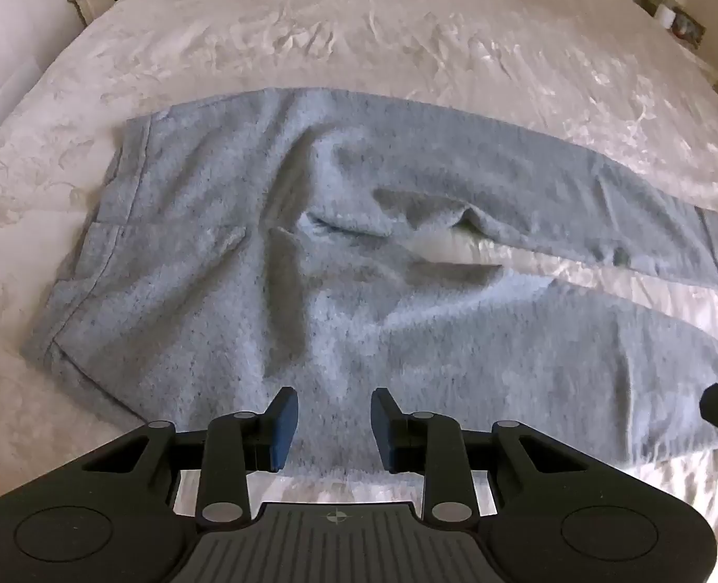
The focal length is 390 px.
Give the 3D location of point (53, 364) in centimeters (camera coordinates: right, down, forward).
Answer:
(-25.2, 5.8, 24.6)

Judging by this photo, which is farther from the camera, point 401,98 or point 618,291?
point 401,98

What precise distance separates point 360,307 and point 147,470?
0.827 ft

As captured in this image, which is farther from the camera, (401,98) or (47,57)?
(47,57)

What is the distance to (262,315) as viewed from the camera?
29.3cm

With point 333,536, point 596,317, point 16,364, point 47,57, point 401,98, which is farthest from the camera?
point 47,57

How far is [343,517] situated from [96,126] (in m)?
0.54

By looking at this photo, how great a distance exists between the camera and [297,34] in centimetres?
50.7

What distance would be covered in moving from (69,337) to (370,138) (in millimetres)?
351

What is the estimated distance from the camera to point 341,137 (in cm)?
39.4

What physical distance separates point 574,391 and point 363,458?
7.59 inches

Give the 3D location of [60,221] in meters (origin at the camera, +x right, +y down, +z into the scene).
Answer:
(-0.318, -0.080, 0.326)

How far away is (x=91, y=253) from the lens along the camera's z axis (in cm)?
29.9

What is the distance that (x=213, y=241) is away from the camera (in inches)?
12.54

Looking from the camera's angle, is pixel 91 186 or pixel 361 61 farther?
pixel 361 61

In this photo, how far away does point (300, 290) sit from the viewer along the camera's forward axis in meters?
0.30

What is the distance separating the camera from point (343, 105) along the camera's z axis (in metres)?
0.42

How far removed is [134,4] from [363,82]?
60.7 centimetres

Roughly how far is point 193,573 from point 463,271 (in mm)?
317

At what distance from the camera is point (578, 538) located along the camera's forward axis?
0.157 feet

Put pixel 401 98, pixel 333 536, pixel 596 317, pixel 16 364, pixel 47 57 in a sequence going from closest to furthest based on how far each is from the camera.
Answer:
pixel 333 536 < pixel 16 364 < pixel 596 317 < pixel 401 98 < pixel 47 57

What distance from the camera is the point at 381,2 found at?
0.58 meters

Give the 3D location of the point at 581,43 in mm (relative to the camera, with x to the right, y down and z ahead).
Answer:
(489, -544, 619)
